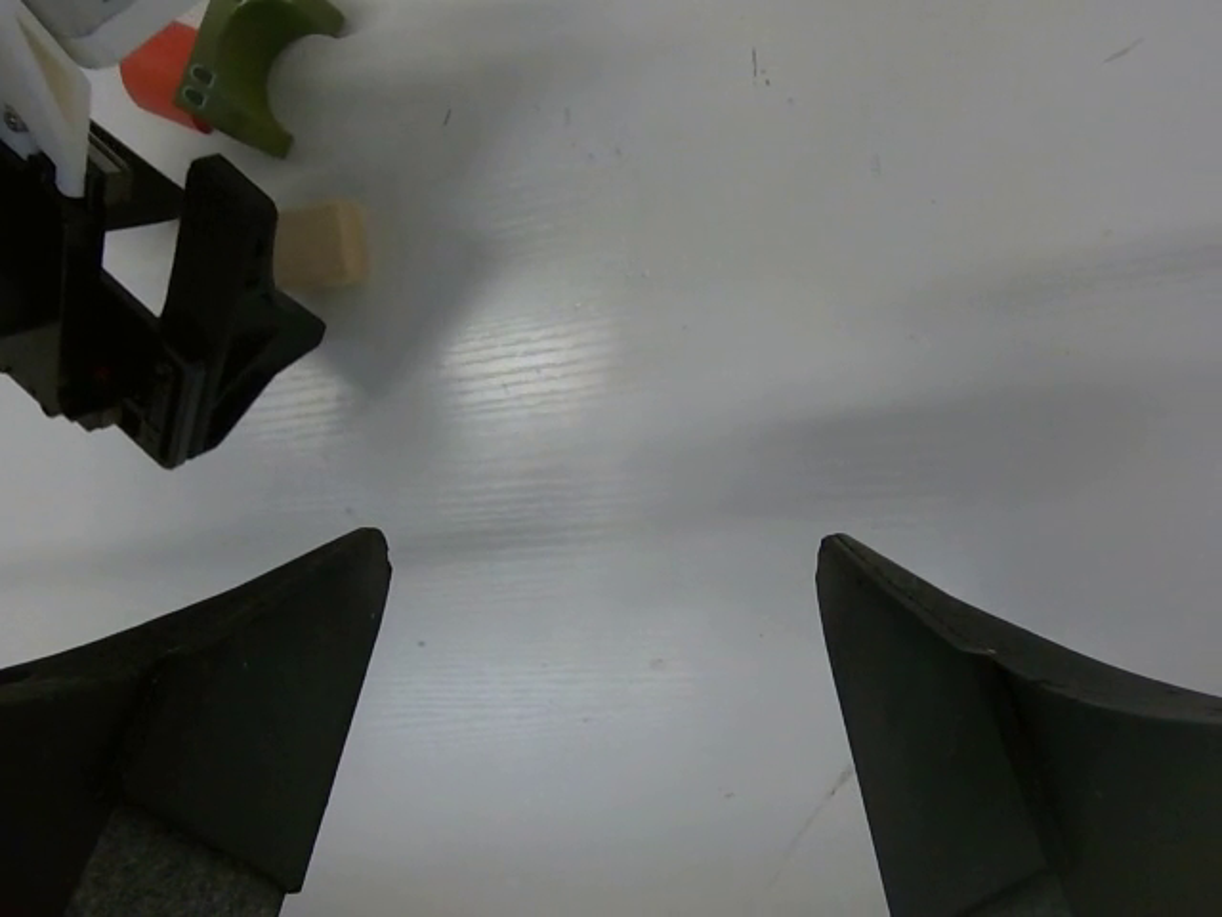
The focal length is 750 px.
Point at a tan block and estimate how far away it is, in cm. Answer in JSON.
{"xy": [325, 245], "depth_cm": 28.2}
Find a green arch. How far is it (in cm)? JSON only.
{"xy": [258, 67], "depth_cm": 28.4}
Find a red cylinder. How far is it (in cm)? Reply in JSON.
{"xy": [153, 73], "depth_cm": 28.0}
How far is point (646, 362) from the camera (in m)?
0.286
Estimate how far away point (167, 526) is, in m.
0.322
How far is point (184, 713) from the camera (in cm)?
8.3
